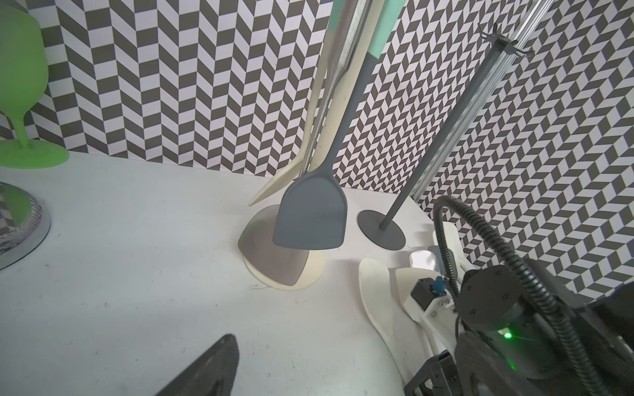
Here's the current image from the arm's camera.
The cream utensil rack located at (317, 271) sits 300 millimetres from the gripper's fingertips.
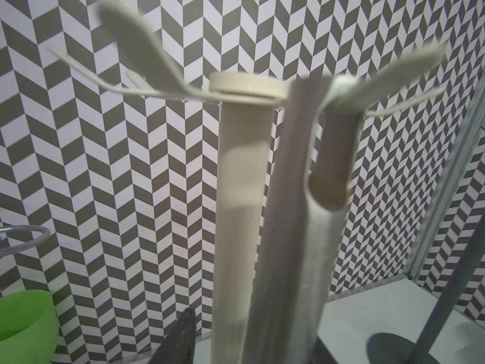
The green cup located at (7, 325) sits 368 millimetres from the gripper's fingertips.
